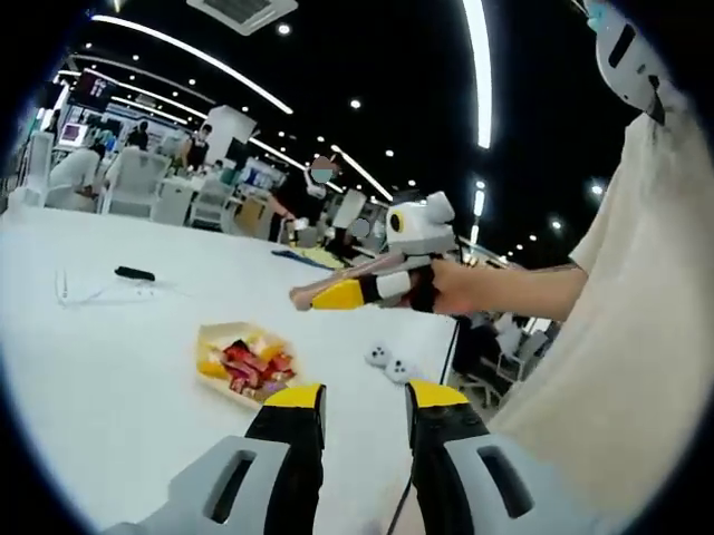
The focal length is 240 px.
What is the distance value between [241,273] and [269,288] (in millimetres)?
114

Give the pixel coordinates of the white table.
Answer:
[100, 368]

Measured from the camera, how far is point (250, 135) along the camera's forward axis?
4308mm

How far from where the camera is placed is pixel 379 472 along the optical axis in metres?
0.26

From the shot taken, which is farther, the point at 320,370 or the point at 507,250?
the point at 507,250

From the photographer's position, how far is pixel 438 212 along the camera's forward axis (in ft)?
0.86

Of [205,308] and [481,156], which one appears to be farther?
[481,156]

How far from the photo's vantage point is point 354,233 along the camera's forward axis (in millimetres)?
2406

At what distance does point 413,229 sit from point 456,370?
9.008 feet

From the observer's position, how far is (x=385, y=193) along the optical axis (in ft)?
16.79

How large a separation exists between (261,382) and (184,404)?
0.14 meters

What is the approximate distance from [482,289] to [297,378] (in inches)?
13.50

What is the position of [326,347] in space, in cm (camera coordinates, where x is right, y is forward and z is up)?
(-8.9, 57.0, -18.5)

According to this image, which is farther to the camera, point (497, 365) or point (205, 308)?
point (497, 365)

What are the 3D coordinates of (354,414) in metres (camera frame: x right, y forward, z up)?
(-0.014, 0.380, -0.258)

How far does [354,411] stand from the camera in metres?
0.39

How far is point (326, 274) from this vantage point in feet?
4.12

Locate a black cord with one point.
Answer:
(399, 506)

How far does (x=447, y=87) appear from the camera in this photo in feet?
6.54
